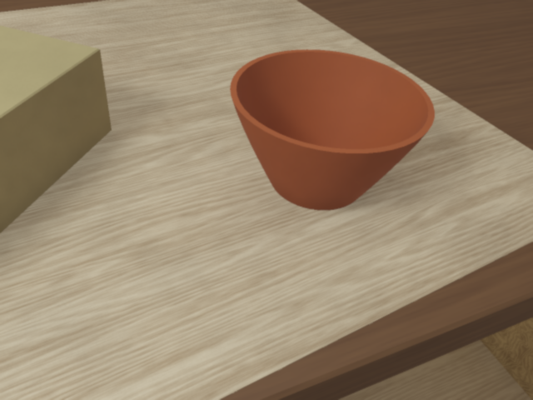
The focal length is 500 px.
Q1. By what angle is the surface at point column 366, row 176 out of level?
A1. ~66°

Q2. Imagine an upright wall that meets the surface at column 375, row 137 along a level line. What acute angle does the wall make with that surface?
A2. ~25°

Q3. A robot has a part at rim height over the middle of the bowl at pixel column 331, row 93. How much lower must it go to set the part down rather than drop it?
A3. ~6 centimeters

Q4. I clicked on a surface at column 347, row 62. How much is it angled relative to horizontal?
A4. ~71°

